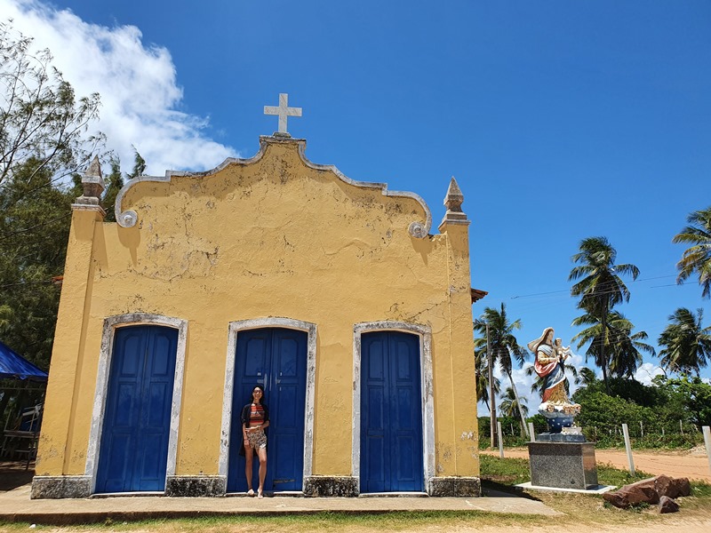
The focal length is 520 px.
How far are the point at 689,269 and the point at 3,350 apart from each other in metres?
26.6

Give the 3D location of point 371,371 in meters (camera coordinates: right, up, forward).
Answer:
(0.26, -1.68, 8.33)

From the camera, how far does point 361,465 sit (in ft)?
26.2

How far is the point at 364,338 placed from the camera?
8.43m

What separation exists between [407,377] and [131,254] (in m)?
4.83

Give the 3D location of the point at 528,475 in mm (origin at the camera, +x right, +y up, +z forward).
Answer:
(3616, -4378, 10891)

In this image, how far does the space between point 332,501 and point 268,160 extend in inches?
216

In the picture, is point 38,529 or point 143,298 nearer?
point 38,529

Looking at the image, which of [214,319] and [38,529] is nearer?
[38,529]

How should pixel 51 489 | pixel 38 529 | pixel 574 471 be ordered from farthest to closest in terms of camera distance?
pixel 574 471, pixel 51 489, pixel 38 529

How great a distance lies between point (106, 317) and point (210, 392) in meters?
1.98

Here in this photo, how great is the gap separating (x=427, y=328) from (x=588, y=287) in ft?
82.5

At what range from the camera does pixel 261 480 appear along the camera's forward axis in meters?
7.57

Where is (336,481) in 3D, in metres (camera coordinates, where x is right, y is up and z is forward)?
(-0.28, -3.18, 7.71)

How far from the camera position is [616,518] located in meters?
6.90

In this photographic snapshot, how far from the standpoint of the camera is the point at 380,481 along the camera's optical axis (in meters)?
7.95

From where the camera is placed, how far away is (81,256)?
8133 mm

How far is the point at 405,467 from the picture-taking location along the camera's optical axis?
26.4ft

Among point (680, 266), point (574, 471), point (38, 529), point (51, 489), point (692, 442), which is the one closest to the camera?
point (38, 529)

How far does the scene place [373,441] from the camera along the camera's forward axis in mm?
8086

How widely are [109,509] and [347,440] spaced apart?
3.28 metres

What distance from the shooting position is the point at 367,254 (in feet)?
28.5

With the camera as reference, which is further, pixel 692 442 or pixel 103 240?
pixel 692 442
